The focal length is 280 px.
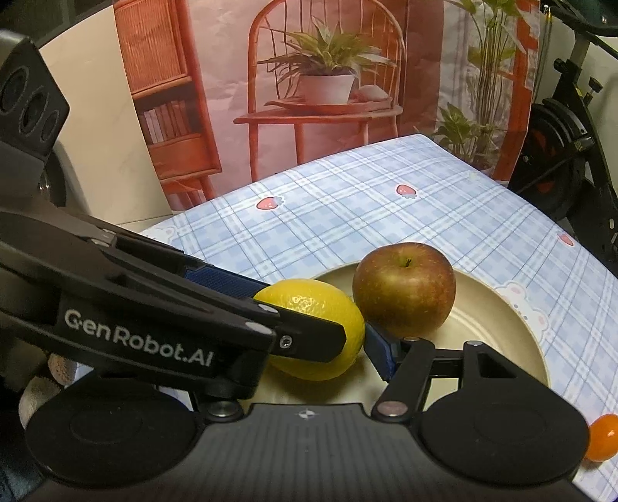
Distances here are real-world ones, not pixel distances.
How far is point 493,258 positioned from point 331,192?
7.35 inches

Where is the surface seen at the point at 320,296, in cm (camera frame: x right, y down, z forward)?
(0.7, 1.9, 12.5)

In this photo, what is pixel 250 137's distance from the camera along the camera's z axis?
732mm

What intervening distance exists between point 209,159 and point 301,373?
74.7cm

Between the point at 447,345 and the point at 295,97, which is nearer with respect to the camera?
the point at 447,345

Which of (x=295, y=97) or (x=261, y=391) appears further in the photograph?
(x=295, y=97)

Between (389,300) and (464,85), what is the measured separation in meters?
0.83

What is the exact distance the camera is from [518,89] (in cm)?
63.1

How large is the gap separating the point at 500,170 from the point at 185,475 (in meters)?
1.15

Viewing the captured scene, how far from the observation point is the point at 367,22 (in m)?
0.53

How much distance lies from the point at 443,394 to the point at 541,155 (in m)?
1.08

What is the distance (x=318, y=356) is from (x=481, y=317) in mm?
129

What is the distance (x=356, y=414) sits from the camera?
54 mm

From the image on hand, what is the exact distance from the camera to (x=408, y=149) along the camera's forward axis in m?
0.41

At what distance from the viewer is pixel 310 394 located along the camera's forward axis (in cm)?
15.2

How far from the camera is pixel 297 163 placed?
0.80 metres

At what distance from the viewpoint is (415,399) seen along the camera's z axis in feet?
0.19

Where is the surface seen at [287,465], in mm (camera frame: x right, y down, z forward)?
(-3, 37, 40)

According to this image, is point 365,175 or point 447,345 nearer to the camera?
point 447,345

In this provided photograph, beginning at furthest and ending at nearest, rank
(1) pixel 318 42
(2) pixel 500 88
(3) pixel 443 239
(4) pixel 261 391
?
(2) pixel 500 88 > (1) pixel 318 42 > (3) pixel 443 239 > (4) pixel 261 391

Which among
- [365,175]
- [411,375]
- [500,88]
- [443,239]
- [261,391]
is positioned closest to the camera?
[411,375]

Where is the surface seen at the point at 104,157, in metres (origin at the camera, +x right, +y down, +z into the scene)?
(-0.719, -0.342, 0.822)

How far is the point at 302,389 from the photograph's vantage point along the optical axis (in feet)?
0.50
